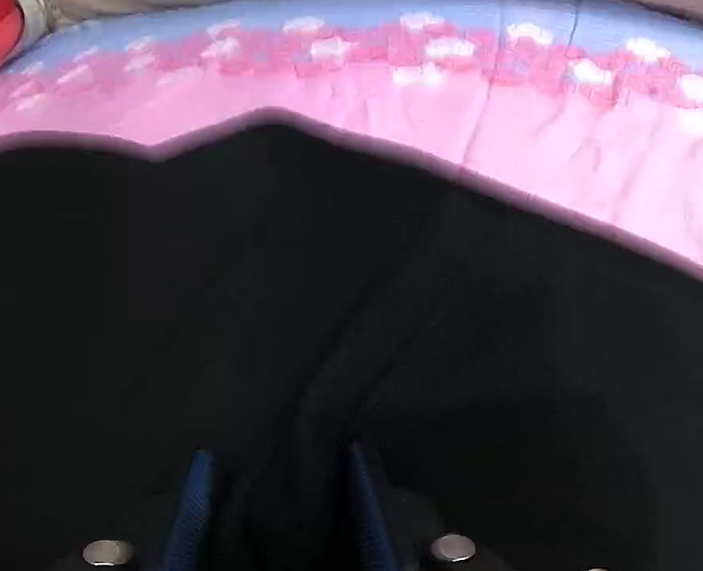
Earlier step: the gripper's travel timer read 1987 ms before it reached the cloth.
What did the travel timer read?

1987 ms

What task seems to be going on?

Handling or folding cloth

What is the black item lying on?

It is lying on a pink and blue surface with white patches.

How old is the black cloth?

Can't tell from the photo

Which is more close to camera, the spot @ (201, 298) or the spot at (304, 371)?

the spot at (304, 371)

